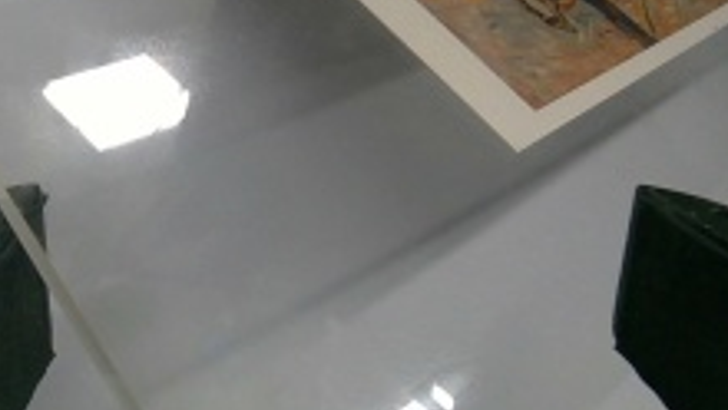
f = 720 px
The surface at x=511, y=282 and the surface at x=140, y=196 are 10 centimetres apart.
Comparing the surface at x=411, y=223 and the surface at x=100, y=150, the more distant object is the surface at x=411, y=223.
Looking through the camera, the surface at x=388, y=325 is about 16 centimetres away.
